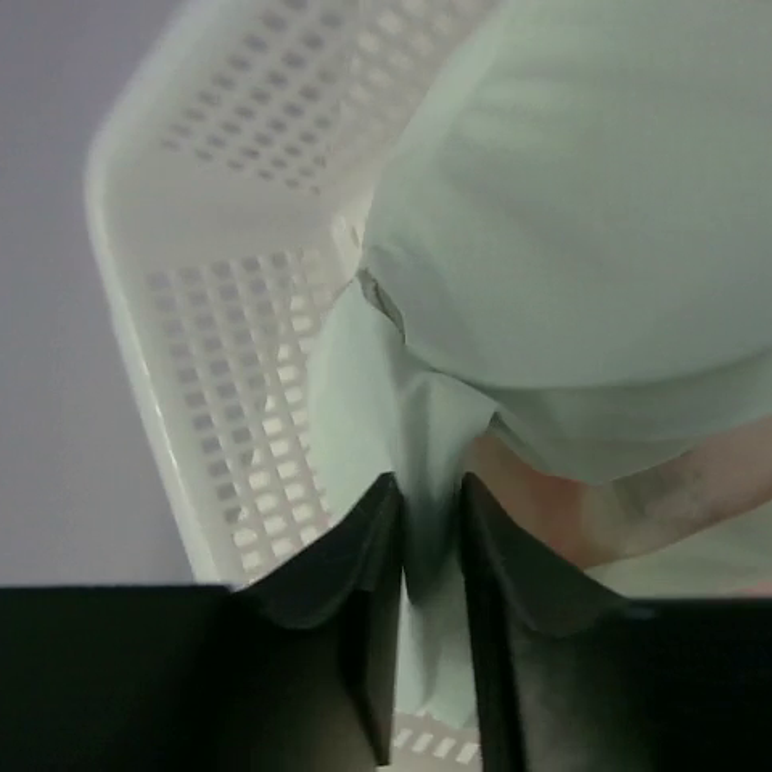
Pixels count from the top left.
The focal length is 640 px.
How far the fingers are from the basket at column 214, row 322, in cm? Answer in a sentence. The gap between the jaw tips and the basket at column 214, row 322 is about 16.1 centimeters.
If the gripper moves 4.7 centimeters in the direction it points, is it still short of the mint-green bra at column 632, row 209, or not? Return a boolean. true
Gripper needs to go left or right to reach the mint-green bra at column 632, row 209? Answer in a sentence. In the photo, the mint-green bra at column 632, row 209 is found to the right of the gripper.
